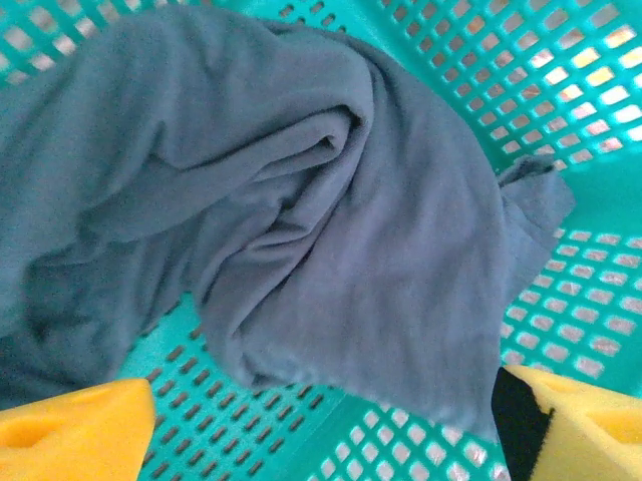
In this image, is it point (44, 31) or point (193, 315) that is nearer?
point (44, 31)

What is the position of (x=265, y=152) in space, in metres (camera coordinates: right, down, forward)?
(-0.018, -0.031, 0.136)

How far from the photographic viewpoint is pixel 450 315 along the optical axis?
149 millimetres

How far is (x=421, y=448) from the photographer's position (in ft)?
0.555

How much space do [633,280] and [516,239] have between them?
0.046m

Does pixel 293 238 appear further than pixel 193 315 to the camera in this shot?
No

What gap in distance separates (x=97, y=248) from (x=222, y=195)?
0.232 ft

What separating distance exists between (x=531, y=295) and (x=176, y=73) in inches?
7.19

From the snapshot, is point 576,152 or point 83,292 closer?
point 83,292

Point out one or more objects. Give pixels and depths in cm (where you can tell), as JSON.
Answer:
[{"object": "slate-blue t-shirt", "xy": [301, 200], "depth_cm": 14.9}, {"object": "teal mesh basket", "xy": [593, 90]}]

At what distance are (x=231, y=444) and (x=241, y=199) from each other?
0.130 meters

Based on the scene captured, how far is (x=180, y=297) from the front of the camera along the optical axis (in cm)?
18.9

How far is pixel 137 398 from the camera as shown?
0.083 metres

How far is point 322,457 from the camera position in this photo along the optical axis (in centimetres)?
19.9

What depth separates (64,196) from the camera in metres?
0.142

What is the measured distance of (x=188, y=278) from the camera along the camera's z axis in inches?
7.22

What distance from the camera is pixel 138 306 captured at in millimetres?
181

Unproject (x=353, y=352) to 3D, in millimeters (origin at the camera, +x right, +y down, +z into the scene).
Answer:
(14, 41, 147)
